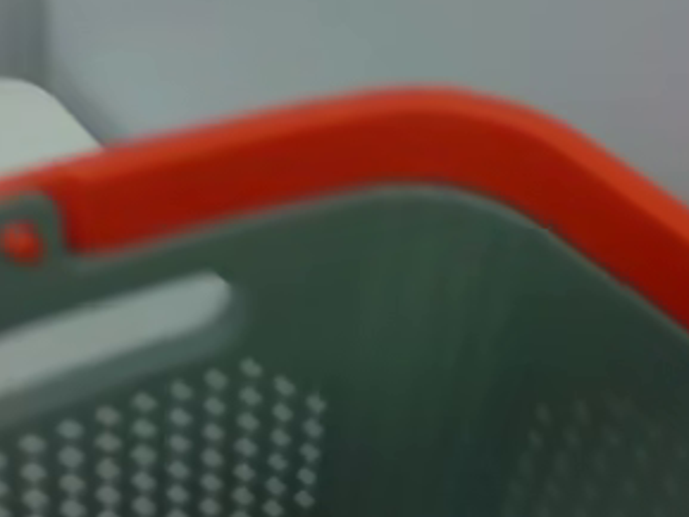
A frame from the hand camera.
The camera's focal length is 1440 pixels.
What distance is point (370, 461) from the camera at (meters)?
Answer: 0.432
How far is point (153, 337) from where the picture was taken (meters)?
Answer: 0.372
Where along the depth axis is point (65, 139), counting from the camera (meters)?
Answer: 0.648
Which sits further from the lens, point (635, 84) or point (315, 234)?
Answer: point (635, 84)
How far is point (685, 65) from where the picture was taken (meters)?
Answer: 0.406
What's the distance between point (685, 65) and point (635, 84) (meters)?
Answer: 0.020
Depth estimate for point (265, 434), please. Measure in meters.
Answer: 0.400
